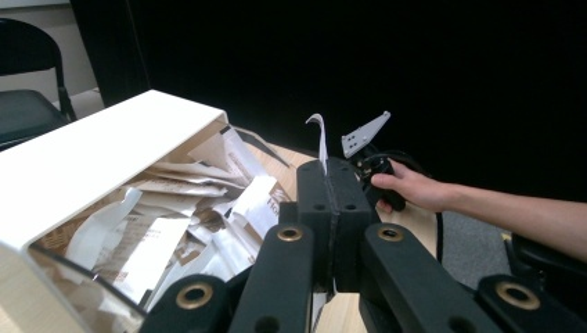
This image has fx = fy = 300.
Say which is nearer to the lens: point (150, 79) or point (44, 182). Answer in a sentence.
=> Comparing point (150, 79) with point (44, 182), the nearer to the camera is point (44, 182).
What distance is point (166, 52) from the camera at? Answer in centimetres. Roughly is fine. Answer in a sentence.
=> The distance between the lens and point (166, 52) is 121 cm.
the depth at point (89, 53)? Answer in centimetres. Roughly is fine. Answer in a sentence.
=> The range from the camera to point (89, 53) is 127 cm.
What is the distance between point (150, 79) and point (230, 36), measured point to point? Answer in centimetres. Roughly is fine. Answer in a sentence.
=> The segment joining point (150, 79) and point (230, 36) has a length of 68 cm.
Let me know the depth of point (514, 232). Answer in centimetres. Roughly is fine. Answer in a sentence.
=> Relative to the camera, point (514, 232) sits at a depth of 43 cm.
Check whether point (150, 193) lies at a greater depth than point (230, 36). Reply YES or NO.
=> NO
